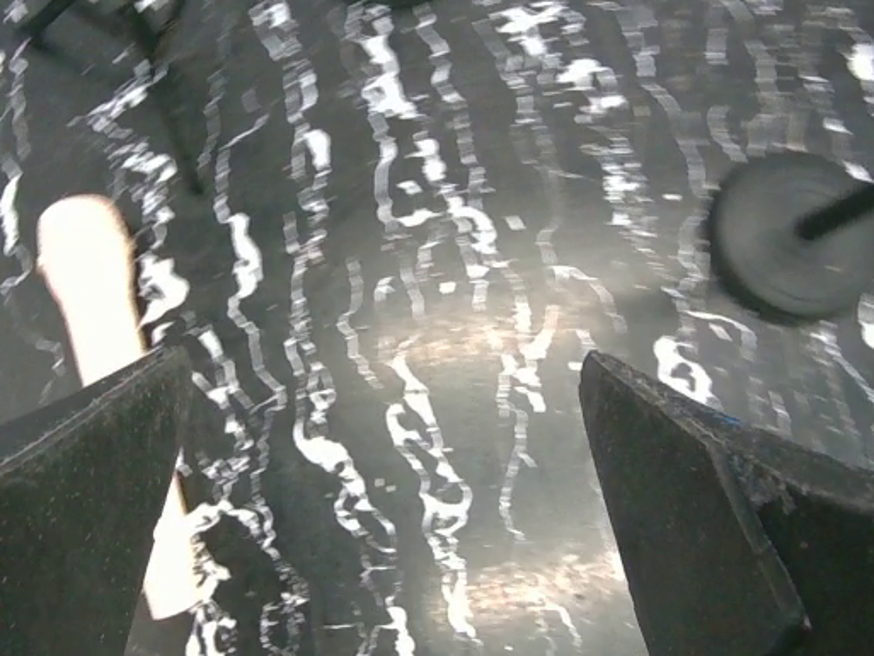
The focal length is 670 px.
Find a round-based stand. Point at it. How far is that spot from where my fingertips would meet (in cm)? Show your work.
Where the fingertips would meet: at (384, 368), depth ≈ 14.9 cm
Round-based stand: at (793, 280), depth ≈ 39.5 cm
Forward = object depth − fingertip depth = 39.5 − 14.9 = 24.6 cm
Right of the fingertips ≈ 24.1 cm
Down from the fingertips ≈ -2.2 cm
Total distance = √(forward² + right² + down²) = √(24.6² + 24.1² + (-2.2)²) = 34.5 cm
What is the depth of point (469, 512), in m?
0.379
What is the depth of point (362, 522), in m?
0.377
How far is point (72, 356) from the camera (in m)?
0.396
